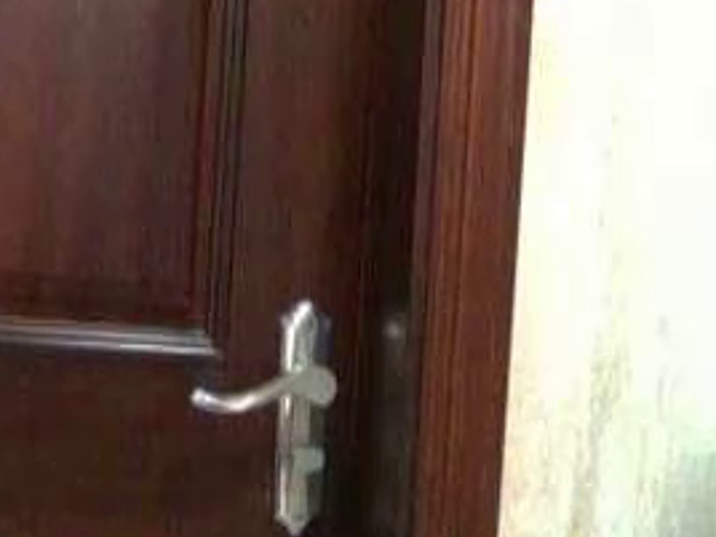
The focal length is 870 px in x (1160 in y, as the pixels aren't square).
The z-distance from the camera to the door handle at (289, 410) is 71.5 cm.
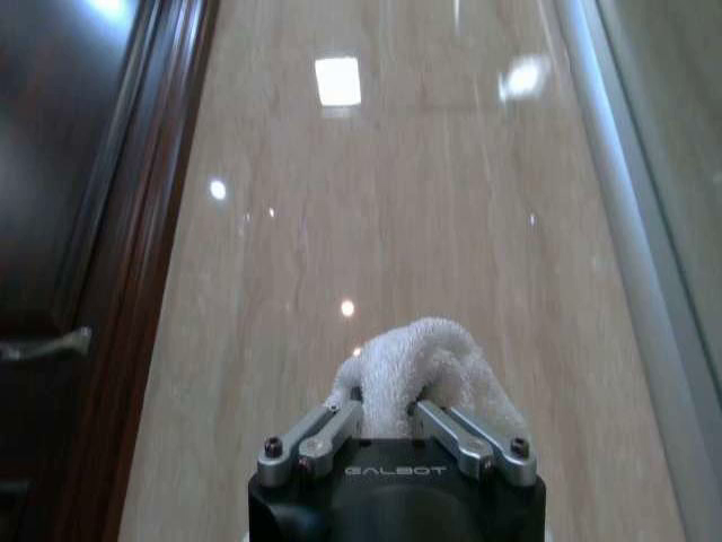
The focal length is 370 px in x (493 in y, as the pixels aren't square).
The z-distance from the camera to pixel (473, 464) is 13.3 cm.
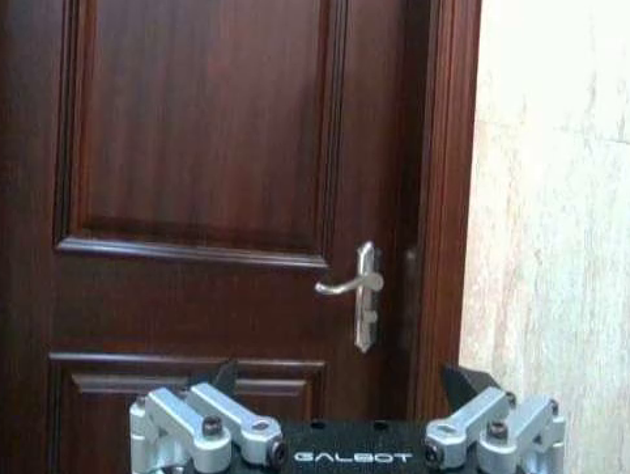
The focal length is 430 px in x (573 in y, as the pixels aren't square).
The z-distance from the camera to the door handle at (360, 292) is 74.1 cm.
